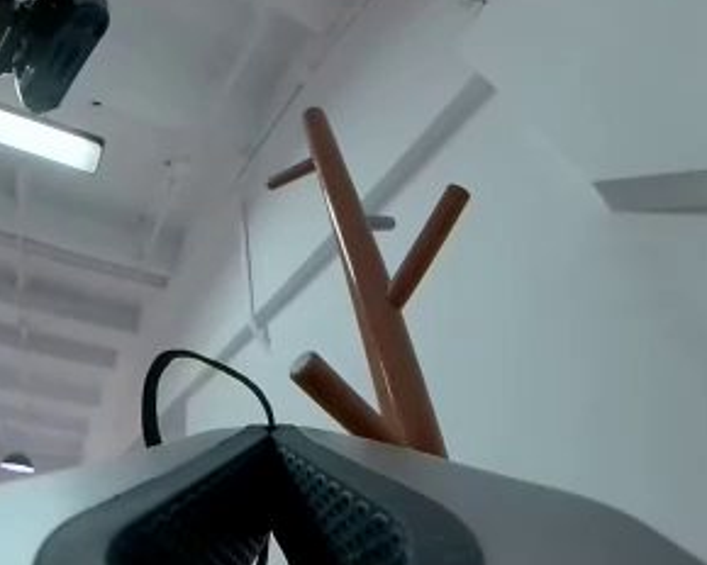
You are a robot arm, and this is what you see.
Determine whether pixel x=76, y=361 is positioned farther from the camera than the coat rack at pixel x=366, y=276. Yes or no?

Yes.

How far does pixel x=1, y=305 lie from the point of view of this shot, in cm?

262.3 centimetres.

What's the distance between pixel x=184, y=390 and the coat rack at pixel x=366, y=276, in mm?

2229 millimetres.

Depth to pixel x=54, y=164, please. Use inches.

74.2 inches.

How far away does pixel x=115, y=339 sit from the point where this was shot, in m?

3.432 metres.

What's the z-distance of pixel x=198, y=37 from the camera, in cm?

150.7 centimetres.

